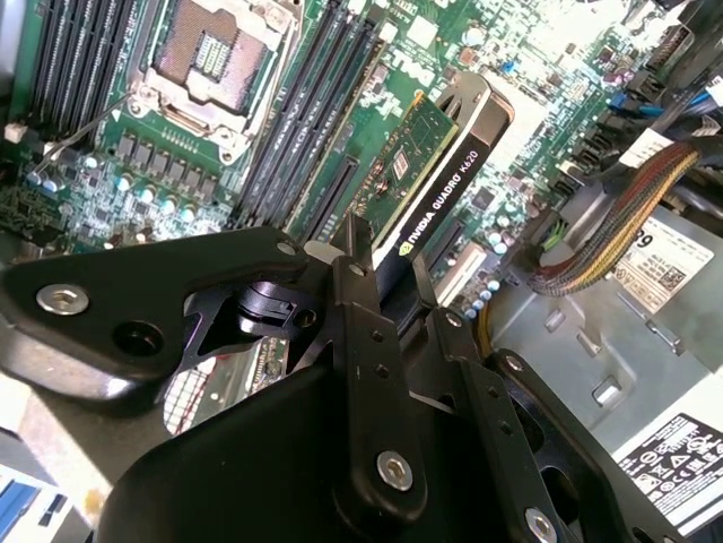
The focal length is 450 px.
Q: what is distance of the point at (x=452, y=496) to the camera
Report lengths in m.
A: Approximately 0.073 meters.
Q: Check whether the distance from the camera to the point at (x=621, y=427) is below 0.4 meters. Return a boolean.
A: true
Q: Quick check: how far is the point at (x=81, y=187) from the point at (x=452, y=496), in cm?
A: It comes to 29.2 centimeters.
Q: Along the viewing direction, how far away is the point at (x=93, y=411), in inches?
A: Maybe 2.5 inches.
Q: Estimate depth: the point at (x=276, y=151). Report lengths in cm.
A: 26.9 centimeters.
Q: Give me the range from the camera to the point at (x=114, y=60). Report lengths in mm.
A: It's about 242 millimeters away.
